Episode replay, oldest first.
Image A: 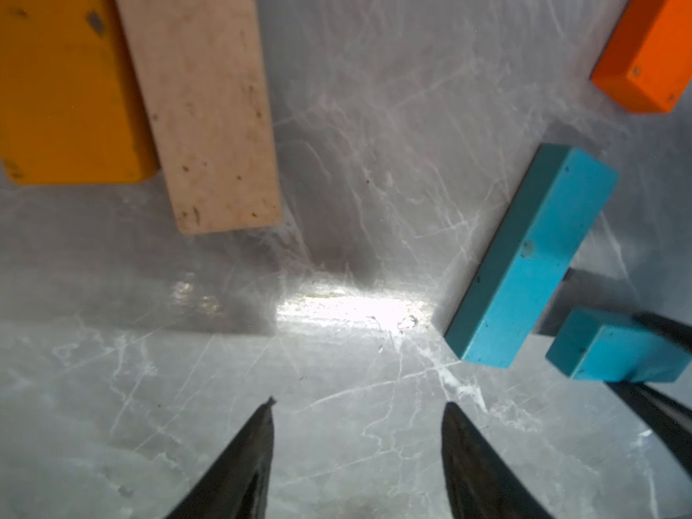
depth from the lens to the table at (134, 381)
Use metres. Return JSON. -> {"result_m": 0.115}
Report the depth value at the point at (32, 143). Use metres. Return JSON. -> {"result_m": 0.071}
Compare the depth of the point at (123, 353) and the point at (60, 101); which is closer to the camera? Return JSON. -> {"result": "point at (60, 101)"}
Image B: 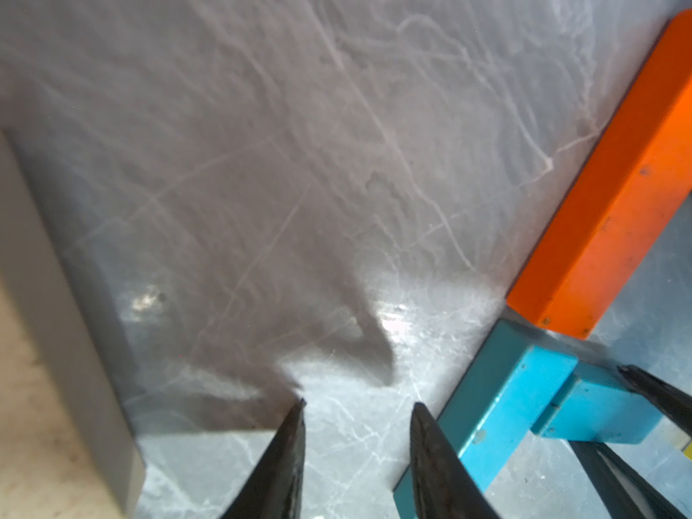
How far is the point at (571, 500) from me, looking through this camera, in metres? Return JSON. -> {"result_m": 0.192}
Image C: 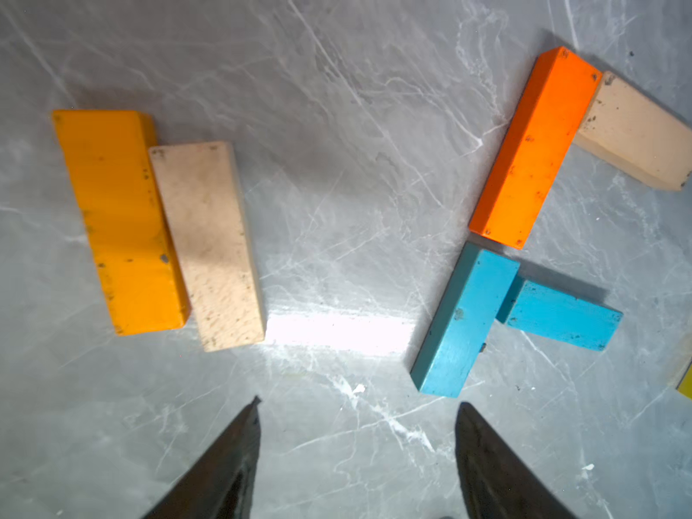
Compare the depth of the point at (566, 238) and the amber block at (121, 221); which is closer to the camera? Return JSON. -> {"result": "amber block at (121, 221)"}
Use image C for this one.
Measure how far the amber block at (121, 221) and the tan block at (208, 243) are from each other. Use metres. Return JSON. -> {"result_m": 0.033}
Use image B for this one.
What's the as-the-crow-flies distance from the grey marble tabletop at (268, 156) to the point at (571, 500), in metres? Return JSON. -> {"result_m": 0.275}
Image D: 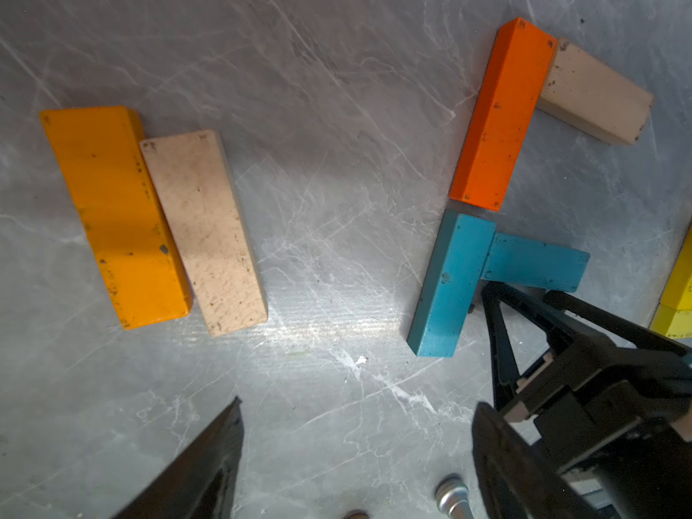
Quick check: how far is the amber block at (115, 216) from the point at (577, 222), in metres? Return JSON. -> {"result_m": 0.282}
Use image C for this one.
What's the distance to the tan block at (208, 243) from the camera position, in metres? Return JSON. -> {"result_m": 0.131}
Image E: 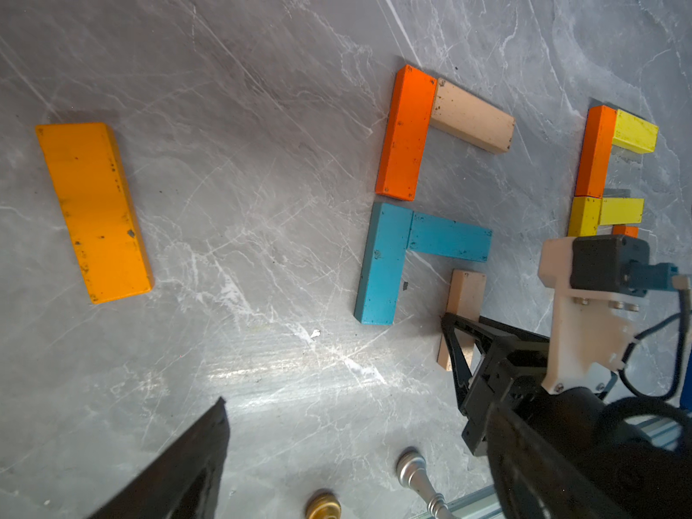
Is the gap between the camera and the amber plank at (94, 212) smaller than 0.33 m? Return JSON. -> {"result": true}
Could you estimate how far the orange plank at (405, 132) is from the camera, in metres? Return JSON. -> {"result_m": 0.215}
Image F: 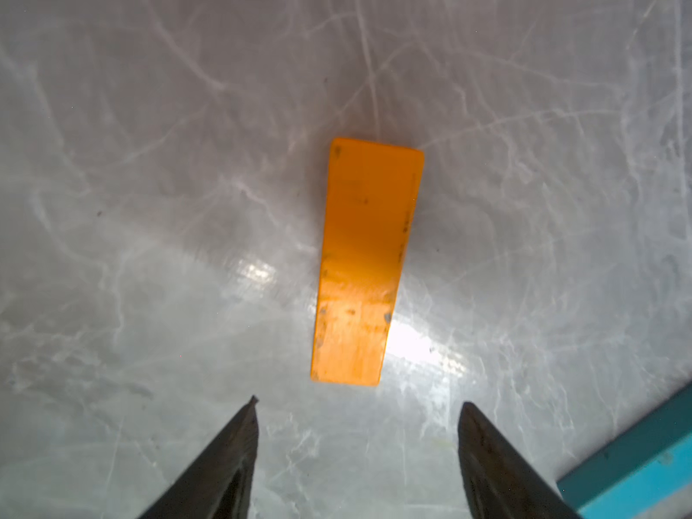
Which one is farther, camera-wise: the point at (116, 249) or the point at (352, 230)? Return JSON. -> {"result": "point at (116, 249)"}
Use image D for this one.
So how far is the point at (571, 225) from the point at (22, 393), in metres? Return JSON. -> {"result_m": 0.342}
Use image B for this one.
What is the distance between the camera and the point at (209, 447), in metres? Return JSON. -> {"result_m": 0.093}
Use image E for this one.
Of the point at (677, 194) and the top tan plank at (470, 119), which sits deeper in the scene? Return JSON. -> {"result": "point at (677, 194)"}
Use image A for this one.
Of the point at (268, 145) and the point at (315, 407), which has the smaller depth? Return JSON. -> {"result": "point at (268, 145)"}
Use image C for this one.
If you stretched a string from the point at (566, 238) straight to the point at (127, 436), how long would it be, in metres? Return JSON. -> {"result_m": 0.282}
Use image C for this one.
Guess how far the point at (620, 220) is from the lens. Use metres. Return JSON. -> {"result_m": 0.181}
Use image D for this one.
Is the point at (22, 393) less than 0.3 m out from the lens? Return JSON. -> {"result": true}
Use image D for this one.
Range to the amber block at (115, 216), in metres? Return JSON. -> {"result_m": 0.126}
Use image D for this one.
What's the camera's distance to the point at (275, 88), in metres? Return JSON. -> {"result_m": 0.137}
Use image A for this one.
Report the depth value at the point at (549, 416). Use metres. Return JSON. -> {"result_m": 0.181}
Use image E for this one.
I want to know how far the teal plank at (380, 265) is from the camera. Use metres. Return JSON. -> {"result_m": 0.225}
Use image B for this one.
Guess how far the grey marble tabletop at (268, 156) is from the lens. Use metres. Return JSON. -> {"result_m": 0.065}
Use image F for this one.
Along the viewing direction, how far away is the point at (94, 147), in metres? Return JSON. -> {"result_m": 0.101}
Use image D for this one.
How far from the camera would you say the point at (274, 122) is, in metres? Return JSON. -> {"result_m": 0.142}
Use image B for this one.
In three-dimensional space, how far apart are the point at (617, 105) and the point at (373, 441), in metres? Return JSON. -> {"result_m": 0.133}
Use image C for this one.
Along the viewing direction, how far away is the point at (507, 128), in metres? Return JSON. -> {"result_m": 0.150}
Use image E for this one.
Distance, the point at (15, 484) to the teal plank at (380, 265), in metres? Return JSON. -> {"result_m": 0.251}
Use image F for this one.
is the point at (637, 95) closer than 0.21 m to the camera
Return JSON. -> {"result": true}
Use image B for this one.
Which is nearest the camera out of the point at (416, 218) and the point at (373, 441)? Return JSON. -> {"result": "point at (416, 218)"}
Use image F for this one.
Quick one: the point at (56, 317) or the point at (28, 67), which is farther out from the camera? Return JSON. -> {"result": "point at (56, 317)"}
